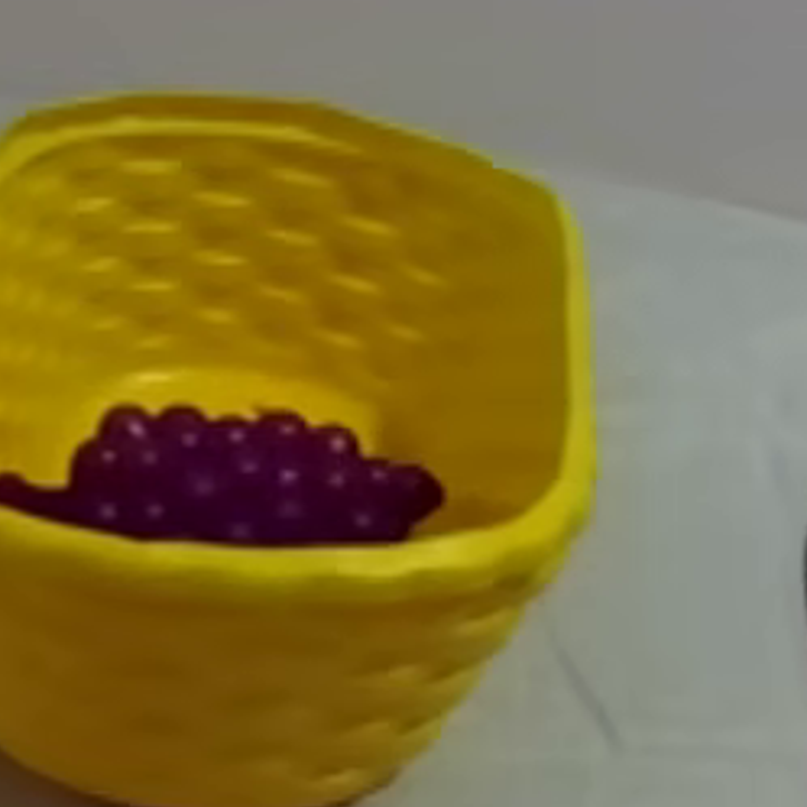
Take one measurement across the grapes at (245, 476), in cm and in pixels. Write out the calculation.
Physical size ≈ 11.9 cm
Endpoints: (70, 470), (439, 484)
Size in pixels = √((439 − 70)² + (484 − 470)²) = 369 px
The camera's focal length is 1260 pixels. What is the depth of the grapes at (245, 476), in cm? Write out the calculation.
Depth = focal length × physical size ÷ size in pixels = 1260 × 11.9 ÷ 369 = 40.6 cm
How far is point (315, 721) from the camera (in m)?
0.295
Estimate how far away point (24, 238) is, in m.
0.399
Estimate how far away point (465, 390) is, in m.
0.426
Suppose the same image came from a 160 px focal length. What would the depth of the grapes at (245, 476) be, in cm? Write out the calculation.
Depth = focal length × physical size ÷ size in pixels = 160 × 11.9 ÷ 369 = 5.2 cm
